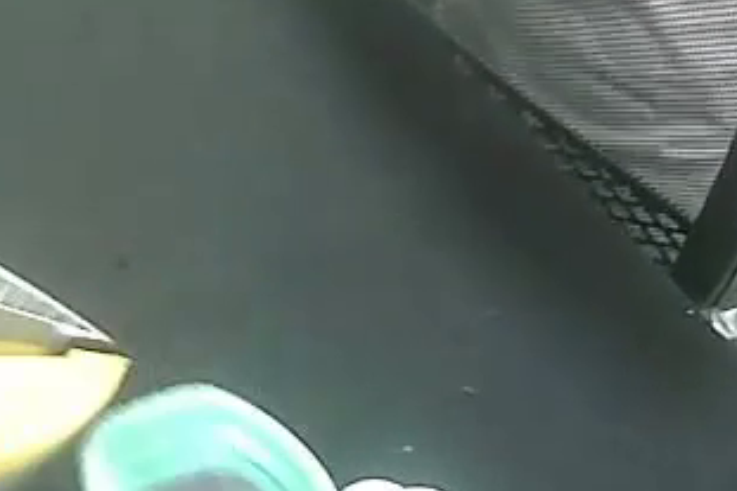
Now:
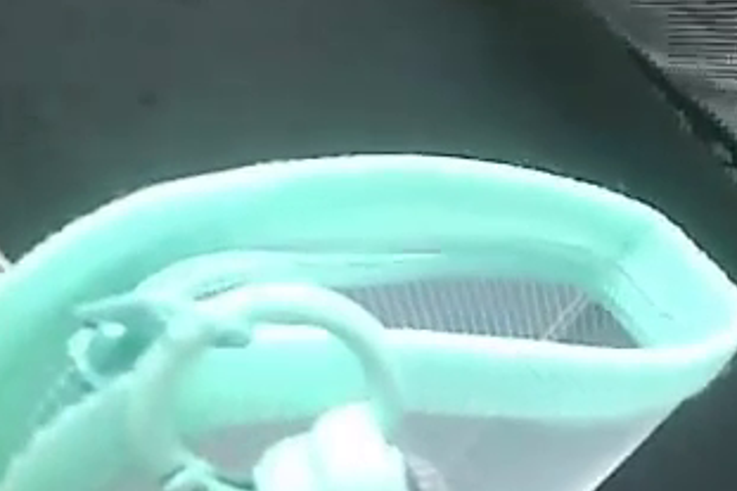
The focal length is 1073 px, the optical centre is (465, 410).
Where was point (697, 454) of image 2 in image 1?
out of view
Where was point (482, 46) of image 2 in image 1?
[419, 178]
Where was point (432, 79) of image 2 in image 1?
[376, 216]
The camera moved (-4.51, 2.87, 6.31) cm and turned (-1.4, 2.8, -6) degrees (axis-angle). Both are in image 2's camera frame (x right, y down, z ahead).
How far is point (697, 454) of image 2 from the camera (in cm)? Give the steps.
Same point in image 1: out of view, so can't triangulate
Estimated depth ≈ 42.5 cm
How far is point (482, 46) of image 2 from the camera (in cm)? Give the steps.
Same point in image 1: (419, 178)
Lens distortion: small
Corrected for the turn = (419, 178) rotated by (1.4, -2.8, 6) degrees = (392, 143)
Shift in y = 143 - 46 = 97 px
Pixels from centre = 143 - 410 = -267 px
Depth = (focal length × move down - pixels from centre × move ahead) / shift = (1073 × 2.87 - (-267) × 6.31) / 97 = (3079.51 - (-1684.77)) / 97 = 4764.28 / 97 = 49.1 cm
